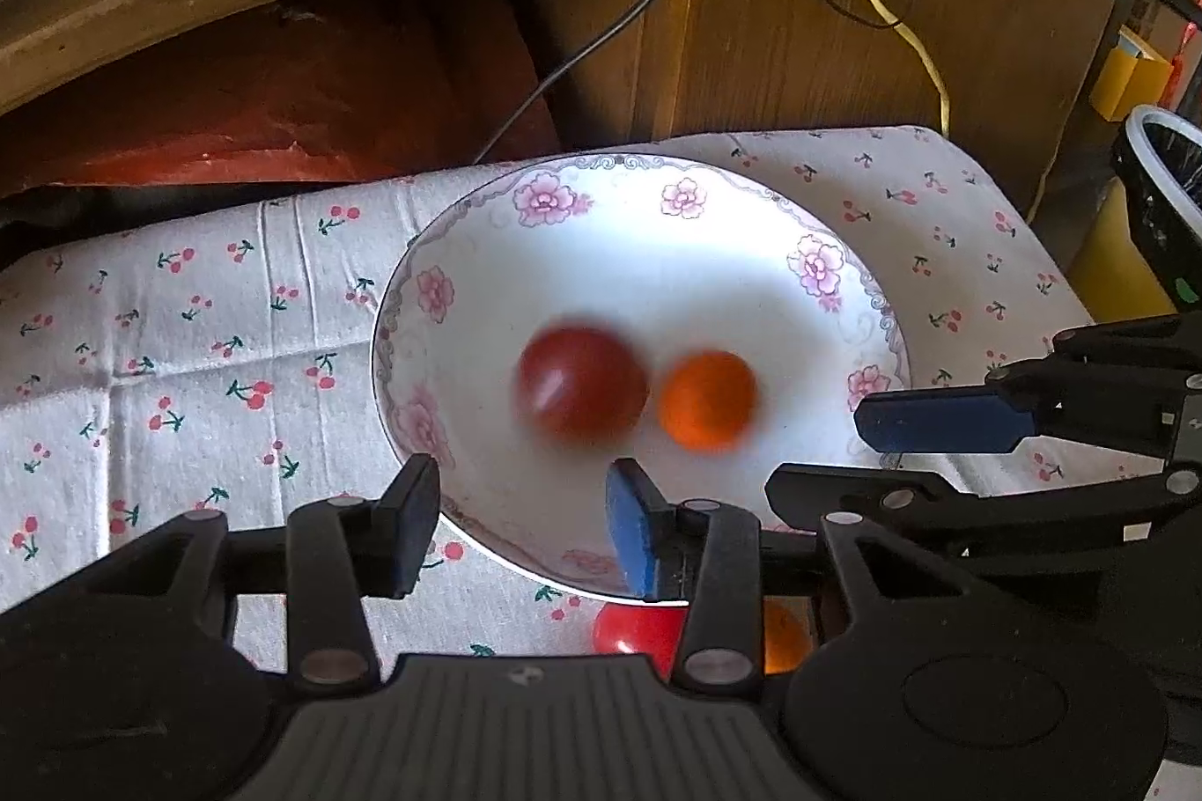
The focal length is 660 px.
**Suppose you trimmed away the right half of the picture. Would most of the red bag @ <274, 105> remain?**
yes

**The red bag @ <274, 105> would fall on which page of a book spread, left or right, if the image is printed as-is?**
left

